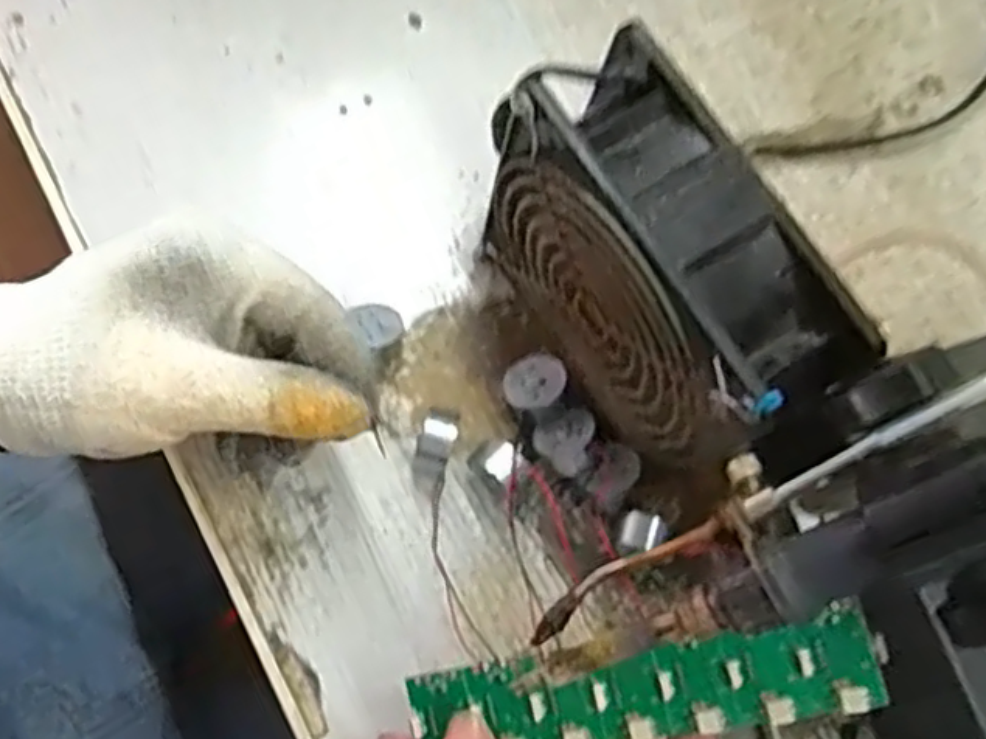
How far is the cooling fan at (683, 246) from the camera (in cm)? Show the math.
Opposite edges: (532, 70), (784, 403)
True size ≈ 14.1 cm
Apparent size = √((784 - 532)² + (403 - 70)²) = 418 px
Focal length ≈ 910 px
Depth = focal length · true size / apparent size = 910 · 14.1 / 418 = 30.7 cm
